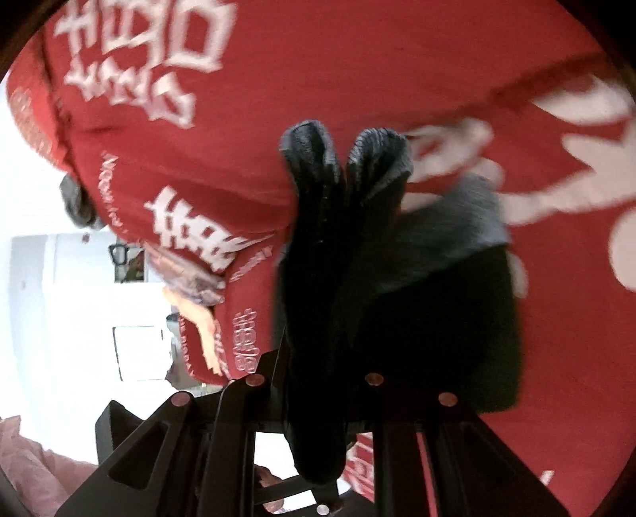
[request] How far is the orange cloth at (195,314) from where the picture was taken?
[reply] about 99.3 cm
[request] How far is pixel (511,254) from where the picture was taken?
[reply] about 14.1 cm
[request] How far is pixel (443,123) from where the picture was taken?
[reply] about 18.8 cm
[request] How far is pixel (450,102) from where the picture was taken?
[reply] about 14.5 cm
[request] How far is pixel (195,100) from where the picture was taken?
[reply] about 19.9 cm
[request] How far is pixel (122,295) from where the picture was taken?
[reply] about 314.1 cm
